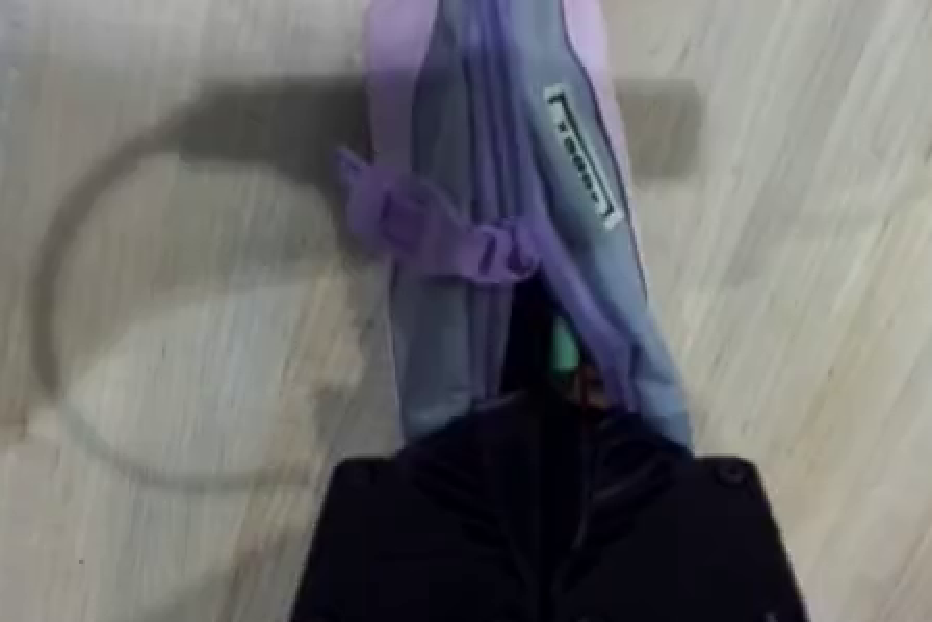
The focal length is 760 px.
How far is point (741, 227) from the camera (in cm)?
26.9
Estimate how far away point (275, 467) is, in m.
0.270
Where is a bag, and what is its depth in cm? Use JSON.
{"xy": [489, 194], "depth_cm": 17.6}
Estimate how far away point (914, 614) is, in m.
0.346
